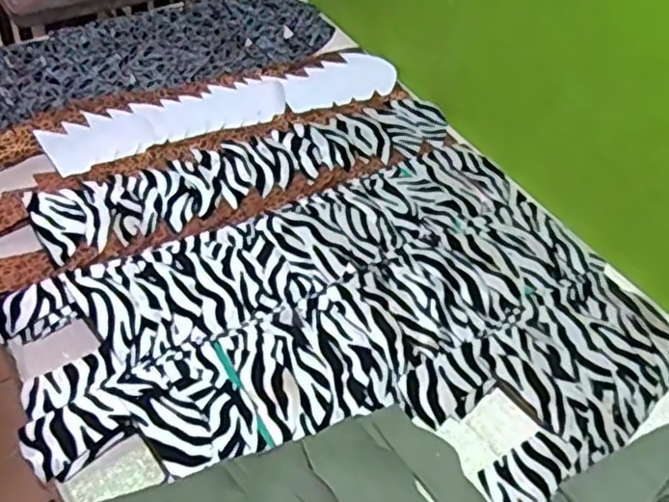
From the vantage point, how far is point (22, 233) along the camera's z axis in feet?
2.418

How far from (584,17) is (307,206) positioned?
0.357 metres

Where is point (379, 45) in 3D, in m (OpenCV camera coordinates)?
(0.067, -0.306, 1.017)

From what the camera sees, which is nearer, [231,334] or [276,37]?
[231,334]

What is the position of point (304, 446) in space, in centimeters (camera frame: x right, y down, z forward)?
(-2.6, 16.7, 60.0)

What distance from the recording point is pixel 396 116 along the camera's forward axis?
36.70 inches

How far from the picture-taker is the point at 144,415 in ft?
1.976

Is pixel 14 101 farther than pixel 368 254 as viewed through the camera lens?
Yes

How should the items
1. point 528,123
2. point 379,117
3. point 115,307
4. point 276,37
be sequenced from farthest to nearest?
point 276,37 → point 379,117 → point 528,123 → point 115,307

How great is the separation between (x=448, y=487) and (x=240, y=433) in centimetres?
18.4

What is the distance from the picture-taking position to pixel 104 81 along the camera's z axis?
2.995 feet

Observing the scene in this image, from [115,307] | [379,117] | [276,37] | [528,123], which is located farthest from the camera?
[276,37]

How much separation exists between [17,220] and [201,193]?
0.668 feet

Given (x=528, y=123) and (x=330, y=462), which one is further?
(x=528, y=123)

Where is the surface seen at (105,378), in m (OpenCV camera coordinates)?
(-0.208, 0.115, 0.626)

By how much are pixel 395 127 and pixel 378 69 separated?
0.380 ft

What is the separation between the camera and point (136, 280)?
696mm

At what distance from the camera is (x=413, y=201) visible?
821 millimetres

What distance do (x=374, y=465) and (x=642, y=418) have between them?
26.4 cm

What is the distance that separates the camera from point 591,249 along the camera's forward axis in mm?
810

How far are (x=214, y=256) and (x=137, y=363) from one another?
0.149m

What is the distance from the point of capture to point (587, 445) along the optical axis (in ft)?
2.106

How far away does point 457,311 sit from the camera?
0.719 m
